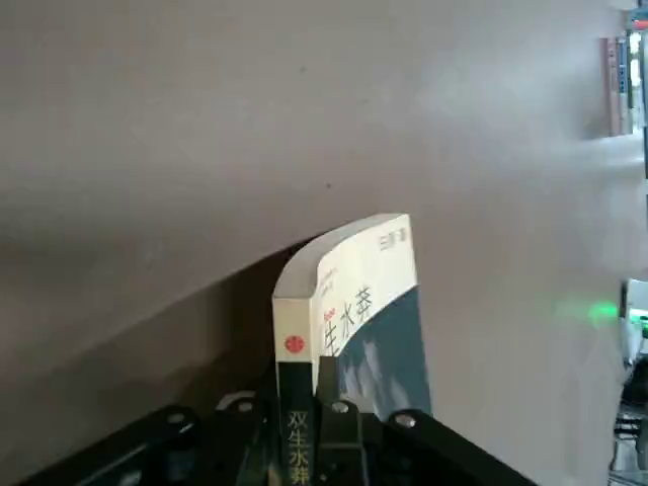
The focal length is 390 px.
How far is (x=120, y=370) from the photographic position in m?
0.143

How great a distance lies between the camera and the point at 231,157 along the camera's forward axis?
179 millimetres

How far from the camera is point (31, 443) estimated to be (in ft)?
0.408

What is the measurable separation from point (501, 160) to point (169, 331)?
0.388m

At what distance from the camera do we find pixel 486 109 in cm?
39.4

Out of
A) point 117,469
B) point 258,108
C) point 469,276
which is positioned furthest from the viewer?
point 469,276

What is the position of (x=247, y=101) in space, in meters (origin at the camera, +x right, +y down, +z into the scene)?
(-0.037, -0.070, 0.186)

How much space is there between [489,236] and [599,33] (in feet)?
2.584

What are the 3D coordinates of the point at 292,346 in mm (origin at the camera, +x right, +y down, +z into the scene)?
(-10, 30, 121)

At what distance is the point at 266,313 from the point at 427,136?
20.0 cm

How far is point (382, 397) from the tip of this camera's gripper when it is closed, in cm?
8.7

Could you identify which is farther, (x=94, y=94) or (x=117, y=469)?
(x=94, y=94)

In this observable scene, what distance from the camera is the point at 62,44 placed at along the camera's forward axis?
0.132m

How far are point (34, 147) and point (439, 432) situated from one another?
149 millimetres

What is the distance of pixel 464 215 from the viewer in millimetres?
354

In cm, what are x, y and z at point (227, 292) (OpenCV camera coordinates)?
(-4.4, 1.9, 17.6)

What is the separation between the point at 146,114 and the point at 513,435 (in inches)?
18.76

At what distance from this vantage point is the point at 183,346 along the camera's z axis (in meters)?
0.161

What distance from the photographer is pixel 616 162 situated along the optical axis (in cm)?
100.8

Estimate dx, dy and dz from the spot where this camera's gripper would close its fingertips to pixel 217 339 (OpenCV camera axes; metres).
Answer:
(-0.039, -0.011, 0.016)

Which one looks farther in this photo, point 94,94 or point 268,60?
point 268,60

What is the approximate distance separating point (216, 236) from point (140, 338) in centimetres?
5.2

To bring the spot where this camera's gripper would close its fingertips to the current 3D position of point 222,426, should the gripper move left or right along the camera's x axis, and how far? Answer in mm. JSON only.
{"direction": "left", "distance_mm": 18}

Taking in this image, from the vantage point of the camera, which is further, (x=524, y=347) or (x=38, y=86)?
(x=524, y=347)

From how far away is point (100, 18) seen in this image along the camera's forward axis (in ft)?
0.461

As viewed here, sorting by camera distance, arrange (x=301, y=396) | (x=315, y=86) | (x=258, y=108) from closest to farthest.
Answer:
1. (x=301, y=396)
2. (x=258, y=108)
3. (x=315, y=86)

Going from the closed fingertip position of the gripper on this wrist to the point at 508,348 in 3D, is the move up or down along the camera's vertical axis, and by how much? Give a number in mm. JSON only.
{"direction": "down", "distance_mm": 59}
